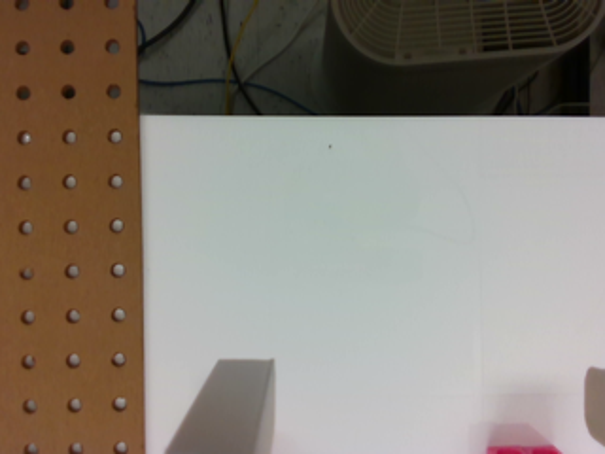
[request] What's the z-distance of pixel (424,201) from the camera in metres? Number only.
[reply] 0.332
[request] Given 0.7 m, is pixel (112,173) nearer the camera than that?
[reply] Yes
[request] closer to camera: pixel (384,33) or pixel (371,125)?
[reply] pixel (371,125)
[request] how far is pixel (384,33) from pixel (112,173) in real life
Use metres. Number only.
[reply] 0.507
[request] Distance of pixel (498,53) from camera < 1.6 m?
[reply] Yes
